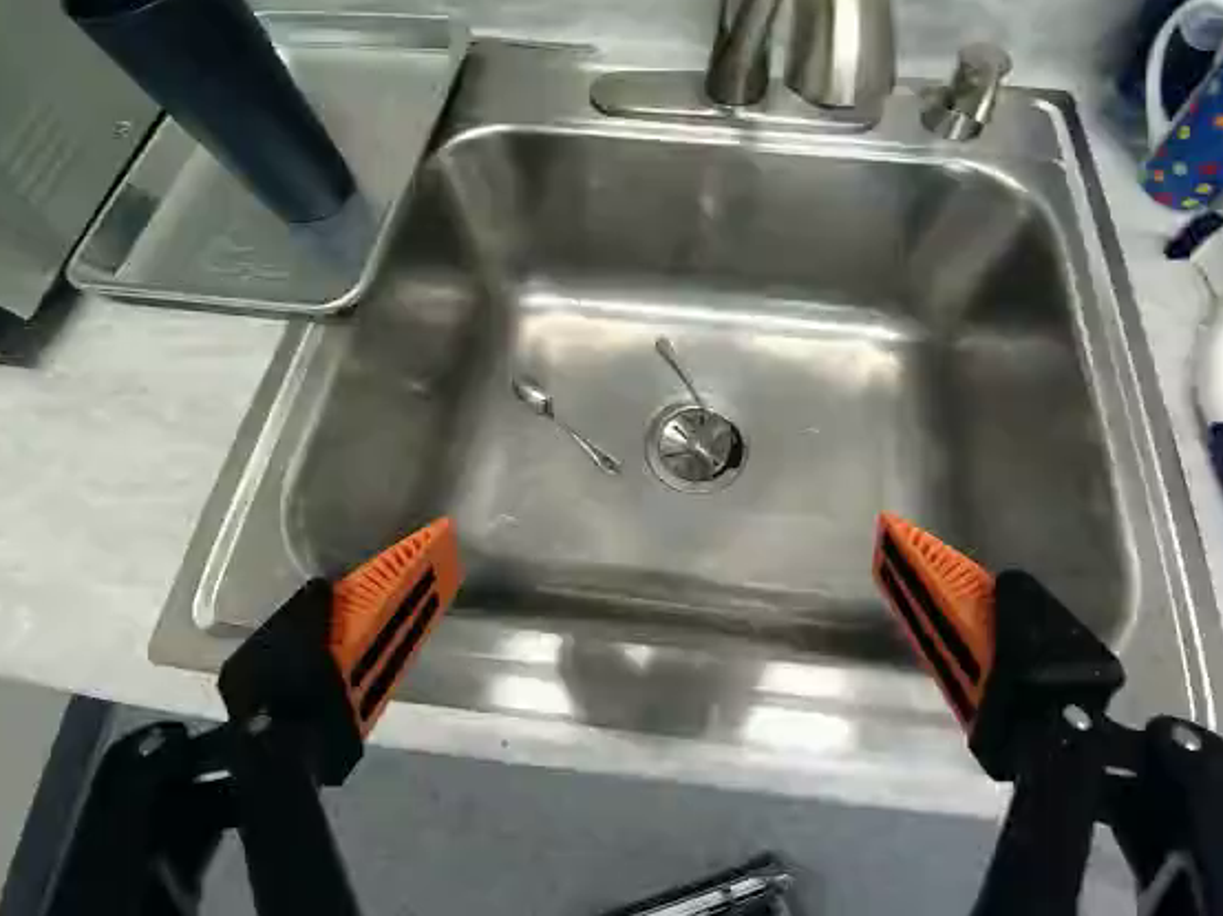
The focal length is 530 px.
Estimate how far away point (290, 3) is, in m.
0.508
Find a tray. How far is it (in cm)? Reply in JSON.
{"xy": [179, 237], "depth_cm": 42.7}
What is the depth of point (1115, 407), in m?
0.360
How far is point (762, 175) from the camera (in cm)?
48.2
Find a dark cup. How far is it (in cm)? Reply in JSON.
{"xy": [160, 1], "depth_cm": 26.9}
